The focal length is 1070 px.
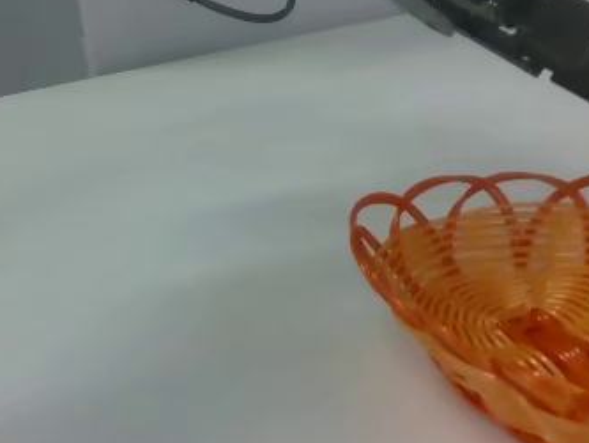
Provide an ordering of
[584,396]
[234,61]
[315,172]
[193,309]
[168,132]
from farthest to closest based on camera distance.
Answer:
[234,61]
[168,132]
[315,172]
[193,309]
[584,396]

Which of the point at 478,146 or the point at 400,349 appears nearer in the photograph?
the point at 400,349

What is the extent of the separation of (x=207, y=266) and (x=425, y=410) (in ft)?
0.478

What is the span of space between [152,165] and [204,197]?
64 mm

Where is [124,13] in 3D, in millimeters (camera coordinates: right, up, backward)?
(-125, 154, -788)

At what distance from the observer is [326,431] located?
1.107 ft

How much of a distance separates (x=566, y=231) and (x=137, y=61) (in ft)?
1.580

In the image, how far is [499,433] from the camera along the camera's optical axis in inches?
12.94

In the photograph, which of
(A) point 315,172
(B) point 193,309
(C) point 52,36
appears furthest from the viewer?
(C) point 52,36

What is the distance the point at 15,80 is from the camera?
1101 millimetres

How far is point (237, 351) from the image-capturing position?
15.31 inches

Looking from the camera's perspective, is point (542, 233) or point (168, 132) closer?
point (542, 233)

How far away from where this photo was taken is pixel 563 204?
397 mm

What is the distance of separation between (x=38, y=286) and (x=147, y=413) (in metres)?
0.125

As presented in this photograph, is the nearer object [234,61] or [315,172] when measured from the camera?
[315,172]

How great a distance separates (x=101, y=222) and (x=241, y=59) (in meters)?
0.295

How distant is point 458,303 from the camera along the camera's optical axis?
0.373 m

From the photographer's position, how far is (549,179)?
39.8 centimetres

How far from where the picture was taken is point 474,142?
56.1 centimetres

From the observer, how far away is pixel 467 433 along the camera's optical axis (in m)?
0.330

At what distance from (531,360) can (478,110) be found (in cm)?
28.7

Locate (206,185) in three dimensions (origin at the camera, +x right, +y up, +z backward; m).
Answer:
(-0.046, 0.019, -0.552)

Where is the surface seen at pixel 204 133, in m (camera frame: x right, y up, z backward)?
(-0.053, 0.052, -0.632)
